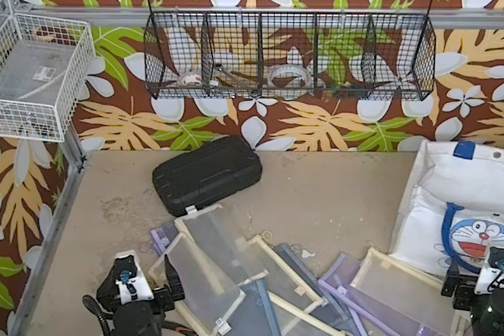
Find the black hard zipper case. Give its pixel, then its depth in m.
(231, 167), 1.128 m
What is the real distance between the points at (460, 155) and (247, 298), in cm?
51.5
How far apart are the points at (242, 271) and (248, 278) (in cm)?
3.2
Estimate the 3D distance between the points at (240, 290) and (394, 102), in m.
0.596
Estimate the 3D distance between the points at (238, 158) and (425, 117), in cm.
48.3
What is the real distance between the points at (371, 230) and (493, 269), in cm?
34.6
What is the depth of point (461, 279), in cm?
83.7
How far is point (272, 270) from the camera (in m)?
1.000
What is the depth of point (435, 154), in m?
0.945
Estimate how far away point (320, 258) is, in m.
1.032
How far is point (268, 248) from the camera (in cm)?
103.2
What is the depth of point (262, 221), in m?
1.106
